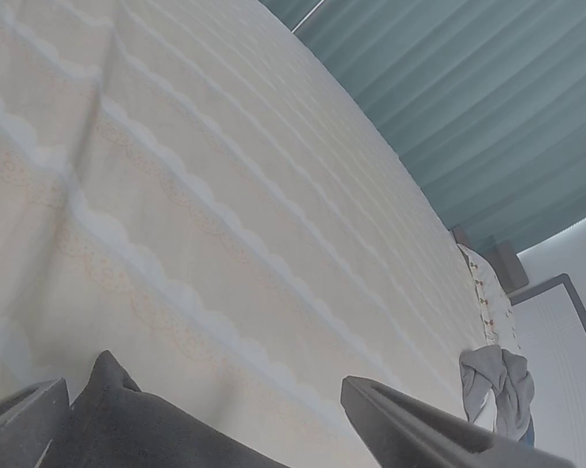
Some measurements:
As far as I can tell, the spot at pixel (363, 161) is 60.7 cm from the camera.
The camera's distance to the spot at pixel (279, 110) comes out to 39.6 cm.
Looking through the camera, the spot at pixel (308, 34) is about 122.3 cm away.
In this image, the depth of the spot at pixel (421, 305) is roughly 49.1 cm.
From where the picture was taken, the spot at pixel (228, 396) is about 14.9 cm away.
Measured point to point, the spot at pixel (143, 233) and the spot at pixel (301, 47) are 88.1 cm apart.
The camera sees the spot at pixel (301, 47) at a depth of 82.6 cm.
The spot at pixel (279, 110) and the spot at pixel (421, 305) are 37.6 cm apart.
